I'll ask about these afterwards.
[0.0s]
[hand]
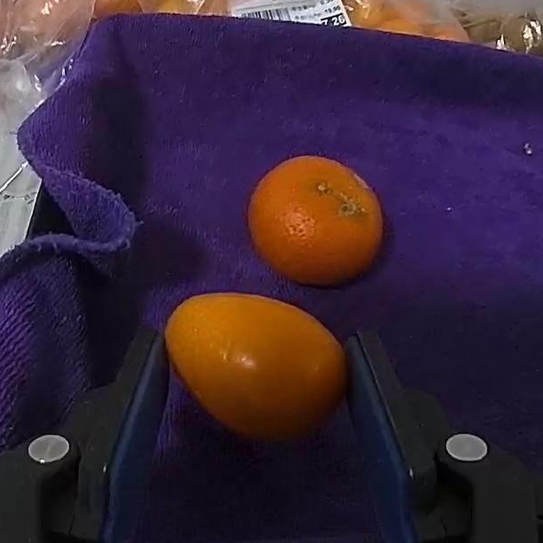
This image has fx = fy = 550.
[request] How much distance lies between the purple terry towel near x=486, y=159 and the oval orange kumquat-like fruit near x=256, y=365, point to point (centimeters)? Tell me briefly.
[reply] Estimated: 17.0 cm.
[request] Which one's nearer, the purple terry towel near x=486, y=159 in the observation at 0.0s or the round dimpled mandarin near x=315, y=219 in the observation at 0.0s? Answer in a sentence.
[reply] The round dimpled mandarin is closer to the camera.
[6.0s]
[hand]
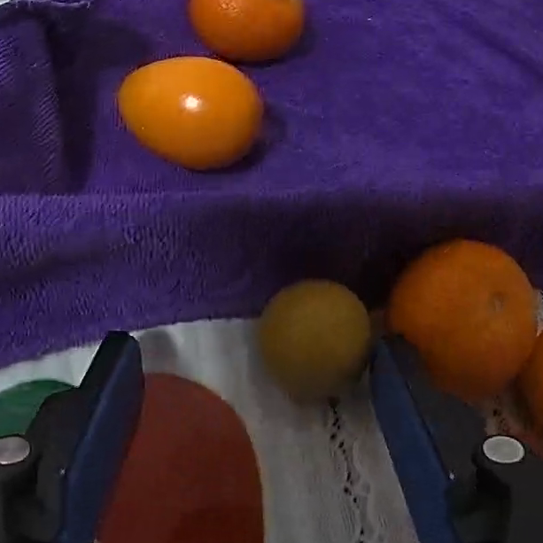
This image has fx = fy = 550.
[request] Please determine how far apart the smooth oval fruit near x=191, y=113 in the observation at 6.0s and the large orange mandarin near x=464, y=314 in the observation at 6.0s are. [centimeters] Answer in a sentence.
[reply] That's roughly 8.4 cm.
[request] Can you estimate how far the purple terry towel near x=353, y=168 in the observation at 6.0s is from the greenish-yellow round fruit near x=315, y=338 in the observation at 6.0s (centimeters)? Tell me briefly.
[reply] About 7.1 cm.
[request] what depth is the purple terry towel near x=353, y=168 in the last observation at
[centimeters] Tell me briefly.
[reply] Maybe 16.9 cm.
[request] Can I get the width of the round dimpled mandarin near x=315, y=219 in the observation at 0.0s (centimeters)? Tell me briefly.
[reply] About 4.1 cm, judging by the image.
